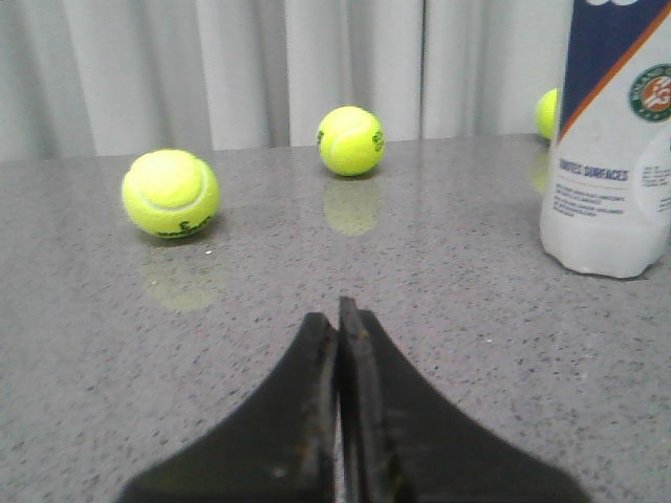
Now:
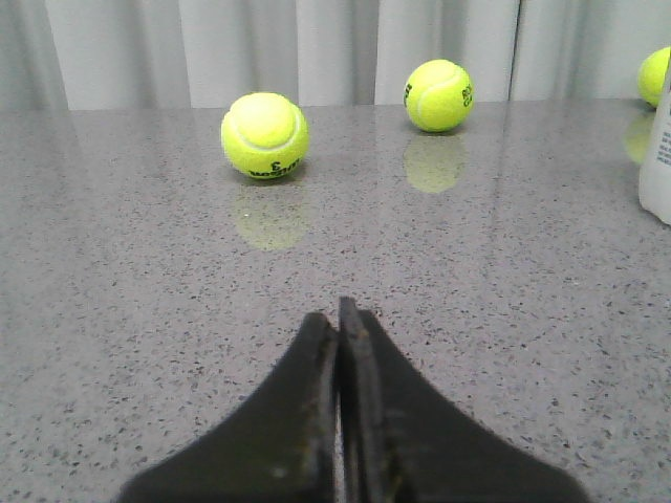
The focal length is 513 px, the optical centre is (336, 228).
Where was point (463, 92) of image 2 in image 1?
[374, 138]
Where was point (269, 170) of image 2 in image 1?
[178, 230]
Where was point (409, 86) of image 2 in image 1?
[321, 133]
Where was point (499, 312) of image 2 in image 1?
hidden
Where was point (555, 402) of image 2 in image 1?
hidden
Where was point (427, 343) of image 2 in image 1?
hidden
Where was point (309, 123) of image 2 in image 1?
[223, 172]
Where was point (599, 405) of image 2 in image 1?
hidden
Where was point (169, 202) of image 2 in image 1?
[66, 272]
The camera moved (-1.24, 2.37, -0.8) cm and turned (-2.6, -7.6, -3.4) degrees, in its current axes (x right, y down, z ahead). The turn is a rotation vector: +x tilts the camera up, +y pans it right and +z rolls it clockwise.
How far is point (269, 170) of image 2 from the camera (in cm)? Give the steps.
Same point in image 1: (178, 230)
Lens distortion: small
Without the rotation = (178, 230) rotated by (2.6, 7.6, 3.4) degrees = (251, 200)
Parallax in y = 200 - 170 = 30 px
Pixels from centre = 200 - 228 = -28 px
Depth = (focal length · move down - pixels from centre · move ahead) / parallax = (513 · 2.37 - (-28) · (-0.8)) / 30 = (1215.81 - 22.4) / 30 = 1193.41 / 30 = 39.8 cm
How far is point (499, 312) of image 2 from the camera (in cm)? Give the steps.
Same point in image 1: hidden, so can't triangulate
Depth by eye ≈ 24.7 cm
